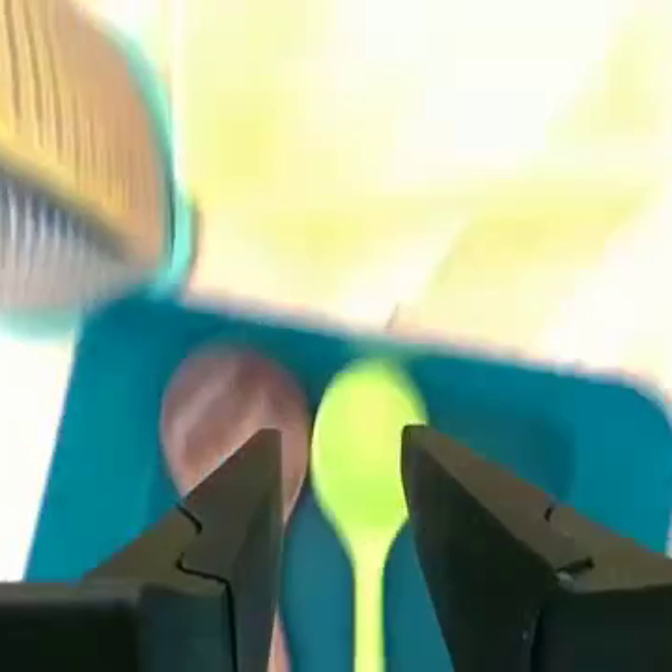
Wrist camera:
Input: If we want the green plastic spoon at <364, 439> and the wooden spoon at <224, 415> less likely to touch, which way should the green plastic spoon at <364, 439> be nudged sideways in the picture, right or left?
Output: right
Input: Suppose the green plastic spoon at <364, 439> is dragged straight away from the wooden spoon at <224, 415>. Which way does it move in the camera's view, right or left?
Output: right
